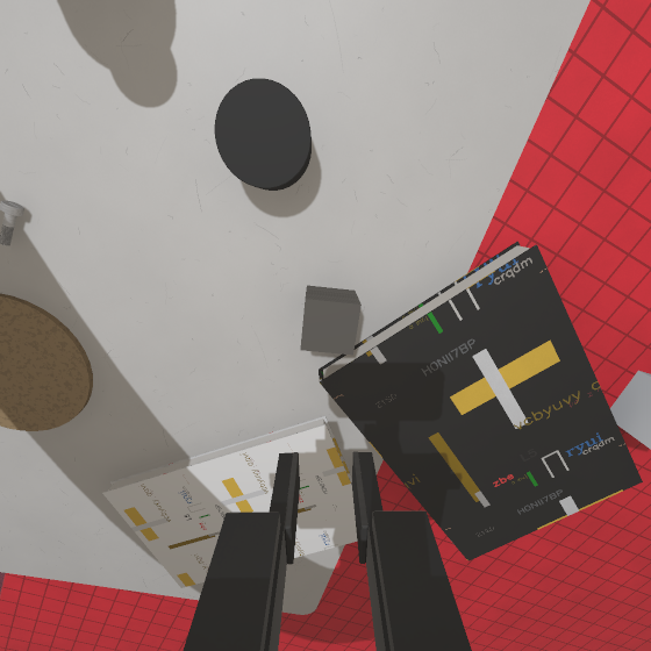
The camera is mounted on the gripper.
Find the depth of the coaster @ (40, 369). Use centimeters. Its depth is about 21.1cm.
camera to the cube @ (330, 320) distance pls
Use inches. Looks like 6.9in.
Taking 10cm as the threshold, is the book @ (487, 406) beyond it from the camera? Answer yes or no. yes
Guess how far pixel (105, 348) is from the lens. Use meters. Looks like 0.211m.
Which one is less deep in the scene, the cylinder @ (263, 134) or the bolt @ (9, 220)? Looks like the cylinder.
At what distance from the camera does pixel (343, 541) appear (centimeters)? 26.9cm.
